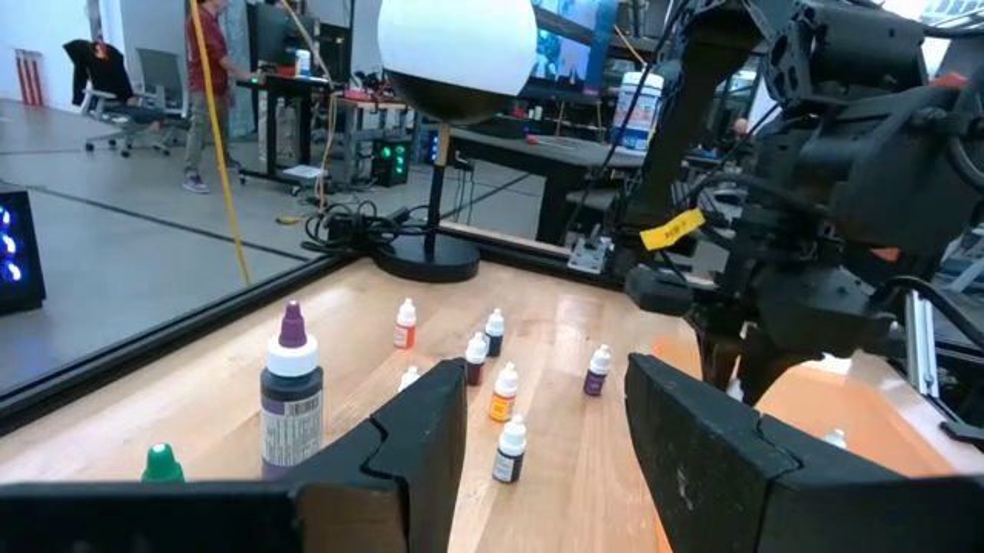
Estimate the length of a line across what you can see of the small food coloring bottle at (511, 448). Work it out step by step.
Physical span ≈ 4.6 cm
Endpoints: (504, 483), (518, 416)
Apparent span = √((518 − 504)² + (483 − 416)²) = 68 px
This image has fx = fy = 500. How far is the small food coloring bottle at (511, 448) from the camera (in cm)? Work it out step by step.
Depth = focal length × physical span / apparent span = 500 × 4.6 / 68 = 33.8 cm
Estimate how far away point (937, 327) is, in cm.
68.8
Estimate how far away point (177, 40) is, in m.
4.72
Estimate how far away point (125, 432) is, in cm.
32.8
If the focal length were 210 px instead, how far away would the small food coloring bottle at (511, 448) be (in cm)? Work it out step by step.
Depth = focal length × physical span / apparent span = 210 × 4.6 / 68 = 14.2 cm
